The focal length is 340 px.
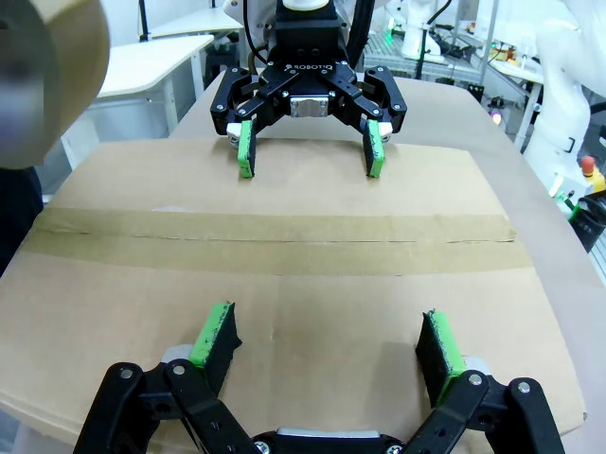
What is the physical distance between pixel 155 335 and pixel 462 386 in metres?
0.13

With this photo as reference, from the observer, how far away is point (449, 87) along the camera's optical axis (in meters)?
0.72

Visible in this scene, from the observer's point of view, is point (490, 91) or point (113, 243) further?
point (490, 91)

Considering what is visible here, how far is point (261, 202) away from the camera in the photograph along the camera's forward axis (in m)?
0.23

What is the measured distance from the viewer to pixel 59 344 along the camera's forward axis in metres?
0.14

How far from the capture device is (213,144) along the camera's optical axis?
280 millimetres

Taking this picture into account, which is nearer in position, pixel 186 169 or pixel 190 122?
pixel 186 169

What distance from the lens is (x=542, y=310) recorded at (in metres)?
0.15

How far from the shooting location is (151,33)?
1.42 meters

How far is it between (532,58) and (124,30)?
2308 mm

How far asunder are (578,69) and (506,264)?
562mm

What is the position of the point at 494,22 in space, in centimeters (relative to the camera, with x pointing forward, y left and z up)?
(119.8, -88.4, 97.3)

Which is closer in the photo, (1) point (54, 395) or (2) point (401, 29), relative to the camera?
(1) point (54, 395)

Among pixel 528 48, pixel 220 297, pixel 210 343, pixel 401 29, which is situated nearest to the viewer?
pixel 210 343

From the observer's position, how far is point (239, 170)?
0.824 feet

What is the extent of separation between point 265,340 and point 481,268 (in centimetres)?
12.5

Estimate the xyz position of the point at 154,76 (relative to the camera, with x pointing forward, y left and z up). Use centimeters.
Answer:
(77.4, 38.8, 40.8)

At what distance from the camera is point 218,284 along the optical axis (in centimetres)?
16.9

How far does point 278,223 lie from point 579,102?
25.78 inches

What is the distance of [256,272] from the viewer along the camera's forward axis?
17.9 centimetres

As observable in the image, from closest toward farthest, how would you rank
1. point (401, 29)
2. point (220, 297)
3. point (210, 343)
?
point (210, 343)
point (220, 297)
point (401, 29)

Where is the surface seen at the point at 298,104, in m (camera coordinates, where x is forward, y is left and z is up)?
(0.255, 0.004, 0.100)

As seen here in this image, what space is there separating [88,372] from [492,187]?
0.49 m
